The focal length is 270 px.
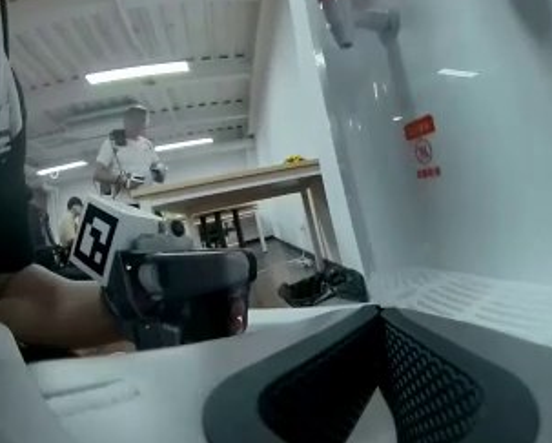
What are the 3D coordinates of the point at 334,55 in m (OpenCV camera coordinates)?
(0.045, -0.154, 0.227)

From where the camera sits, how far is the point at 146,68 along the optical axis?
2.81m

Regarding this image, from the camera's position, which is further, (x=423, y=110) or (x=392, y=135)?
(x=392, y=135)

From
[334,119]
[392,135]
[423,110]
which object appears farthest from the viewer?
[334,119]

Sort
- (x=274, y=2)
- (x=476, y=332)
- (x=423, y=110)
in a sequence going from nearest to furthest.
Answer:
(x=476, y=332), (x=423, y=110), (x=274, y=2)

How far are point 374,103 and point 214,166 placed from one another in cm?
508.0

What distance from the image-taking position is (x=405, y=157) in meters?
0.19

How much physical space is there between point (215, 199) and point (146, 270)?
4.247 ft

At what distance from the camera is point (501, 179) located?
0.346 feet

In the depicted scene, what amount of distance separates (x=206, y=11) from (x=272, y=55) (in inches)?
43.01

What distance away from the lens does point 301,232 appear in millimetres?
2825

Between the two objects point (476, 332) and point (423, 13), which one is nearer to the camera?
point (476, 332)

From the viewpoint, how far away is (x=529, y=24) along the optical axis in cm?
6.3

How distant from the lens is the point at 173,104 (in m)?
4.56

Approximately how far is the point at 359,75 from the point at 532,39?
16.7 centimetres

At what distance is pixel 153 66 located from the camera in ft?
9.21

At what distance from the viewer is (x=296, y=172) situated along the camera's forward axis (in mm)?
1317

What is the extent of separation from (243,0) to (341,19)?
331.2 centimetres

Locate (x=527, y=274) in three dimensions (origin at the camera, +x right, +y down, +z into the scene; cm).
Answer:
(12.3, 3.4, 10.2)

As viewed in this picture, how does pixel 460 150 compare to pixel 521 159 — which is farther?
pixel 460 150

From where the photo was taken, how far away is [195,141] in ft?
16.19

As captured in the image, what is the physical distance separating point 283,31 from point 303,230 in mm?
1787

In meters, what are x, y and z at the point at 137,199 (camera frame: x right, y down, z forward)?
(-0.611, -0.080, 1.260)
